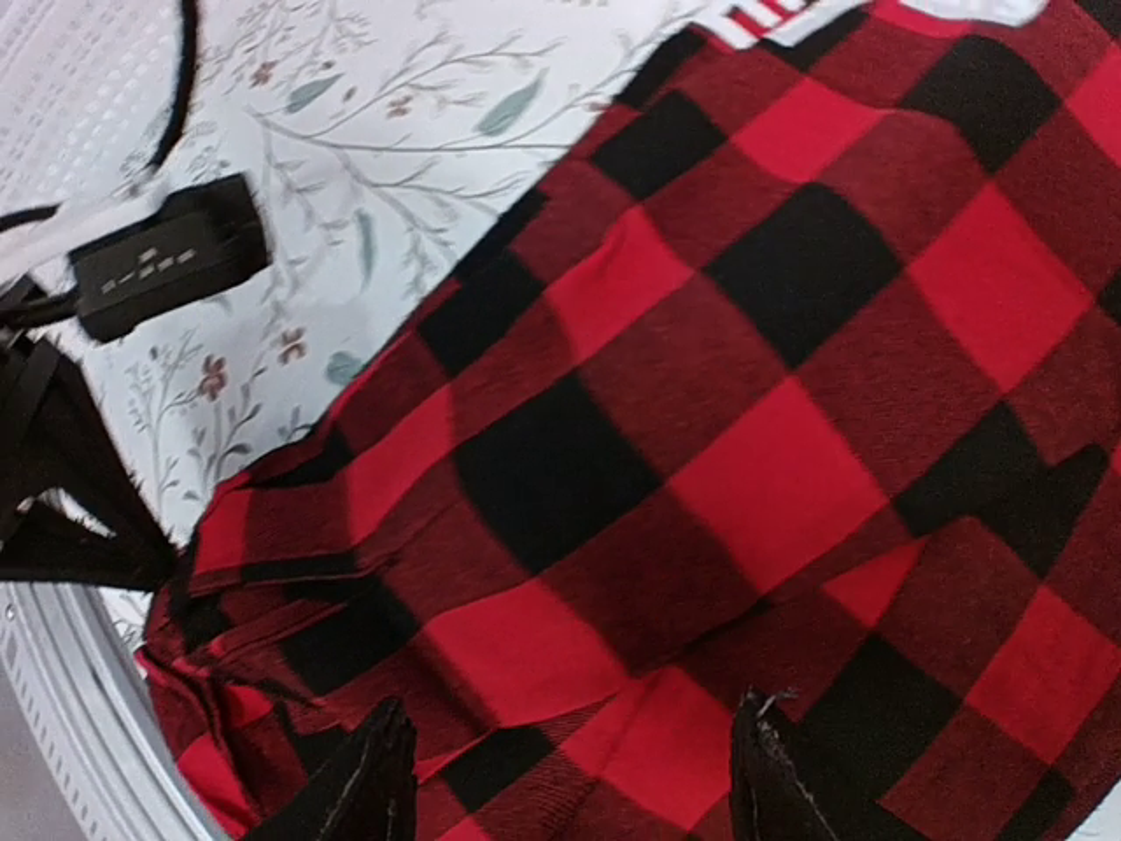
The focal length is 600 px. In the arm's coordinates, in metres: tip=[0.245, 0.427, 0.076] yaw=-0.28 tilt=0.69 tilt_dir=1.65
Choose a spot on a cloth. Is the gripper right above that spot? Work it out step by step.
Cloth: at (754, 412)
Where the gripper would land: (625, 666)
Gap right in the image ≈ 0.034 m
Gap up in the image ≈ 0.059 m
Image right, in the arm's axes = (cos(yaw), sin(yaw)) = (cos(-0.28), sin(-0.28)) = (0.961, -0.276)
Image up, in the arm's axes = (-sin(yaw), cos(yaw)) = (0.276, 0.961)
Move = gap right × image right + gap up × image up = 0.034 × (0.961, -0.276) + 0.059 × (0.276, 0.961) = (0.049, 0.047) m
Goal = tip + move = (0.245, 0.427) + (0.049, 0.047) = (0.294, 0.474) m
Length of the move = √(0.049² + 0.047²) = 0.068 m
Lined up (within 0.02 m)? 0.068 ≥ 0.02, so no
